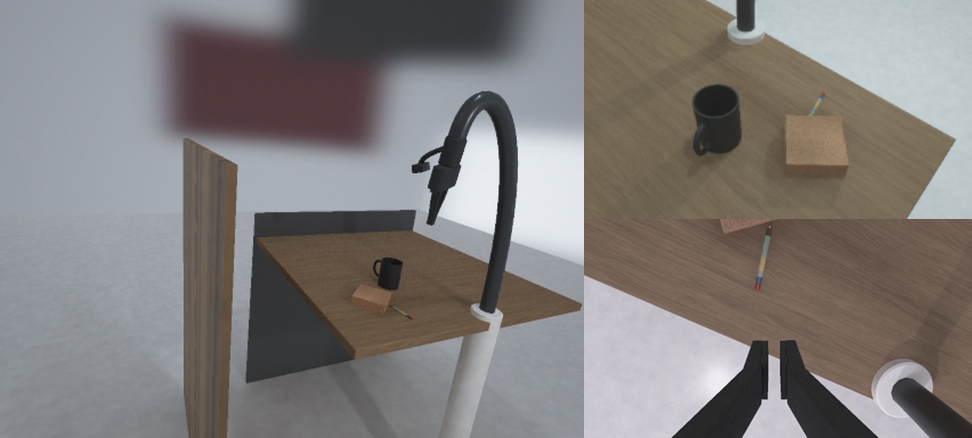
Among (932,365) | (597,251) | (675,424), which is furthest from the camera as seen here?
(675,424)

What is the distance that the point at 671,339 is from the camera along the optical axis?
1306 millimetres

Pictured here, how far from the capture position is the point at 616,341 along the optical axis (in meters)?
1.29

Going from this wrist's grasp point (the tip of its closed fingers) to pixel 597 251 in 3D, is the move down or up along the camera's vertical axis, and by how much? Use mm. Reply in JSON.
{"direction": "up", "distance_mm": 112}

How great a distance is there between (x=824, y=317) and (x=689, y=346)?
97.2 centimetres

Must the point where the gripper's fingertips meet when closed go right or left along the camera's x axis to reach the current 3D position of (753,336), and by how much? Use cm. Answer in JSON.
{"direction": "left", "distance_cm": 3.4}

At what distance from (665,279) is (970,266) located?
43.3 cm

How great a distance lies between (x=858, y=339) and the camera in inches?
18.48

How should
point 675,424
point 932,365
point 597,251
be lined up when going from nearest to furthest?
point 597,251 → point 932,365 → point 675,424

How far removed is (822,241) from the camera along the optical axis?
17.00 inches

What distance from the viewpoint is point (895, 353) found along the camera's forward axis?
1.575ft

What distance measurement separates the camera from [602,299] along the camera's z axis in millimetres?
1244

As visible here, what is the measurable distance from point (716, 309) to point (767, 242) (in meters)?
0.11

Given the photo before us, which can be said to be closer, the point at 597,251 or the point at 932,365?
the point at 597,251

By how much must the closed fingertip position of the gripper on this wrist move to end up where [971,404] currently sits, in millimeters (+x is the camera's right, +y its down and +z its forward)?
(317, 111, 370)

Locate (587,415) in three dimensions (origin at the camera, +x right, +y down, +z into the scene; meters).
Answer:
(-0.809, 0.368, 1.345)

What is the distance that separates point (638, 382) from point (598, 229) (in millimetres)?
1061

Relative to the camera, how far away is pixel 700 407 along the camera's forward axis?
138.8cm

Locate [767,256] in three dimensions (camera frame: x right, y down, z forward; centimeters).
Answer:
(-1.4, -9.8, 42.9)

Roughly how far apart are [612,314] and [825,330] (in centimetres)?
108.5

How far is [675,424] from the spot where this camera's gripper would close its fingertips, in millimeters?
1390

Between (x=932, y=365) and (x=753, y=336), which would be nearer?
(x=753, y=336)

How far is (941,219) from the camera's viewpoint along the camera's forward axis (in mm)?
441

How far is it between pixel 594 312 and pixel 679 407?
1.714 ft

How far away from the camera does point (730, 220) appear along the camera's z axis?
0.39 metres

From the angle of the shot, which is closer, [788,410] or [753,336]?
[753,336]

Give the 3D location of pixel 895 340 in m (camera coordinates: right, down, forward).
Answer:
(0.176, 0.018, 0.475)
